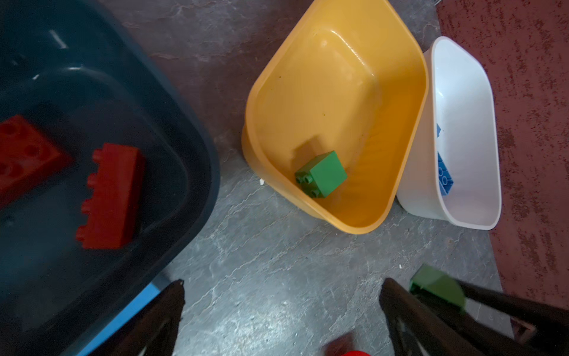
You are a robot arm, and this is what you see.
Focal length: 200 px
How far must the end effector travel sideways and vertically to aim directly at the teal tub near <191, 129> (cm)?

left 5.8 and up 5.4

how far do I still have to push forward to be even with the teal tub near <191, 129>
[cm]

6.9

